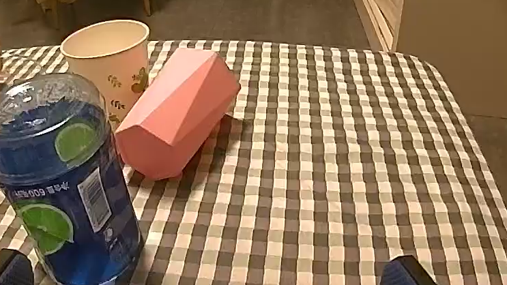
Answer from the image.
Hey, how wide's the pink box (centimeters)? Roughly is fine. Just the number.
6
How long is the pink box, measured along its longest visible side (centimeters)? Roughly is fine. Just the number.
11
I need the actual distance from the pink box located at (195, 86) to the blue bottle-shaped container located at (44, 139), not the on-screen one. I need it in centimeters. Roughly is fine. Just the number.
15
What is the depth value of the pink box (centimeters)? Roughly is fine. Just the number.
31
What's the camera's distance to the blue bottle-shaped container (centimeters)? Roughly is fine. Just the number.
18
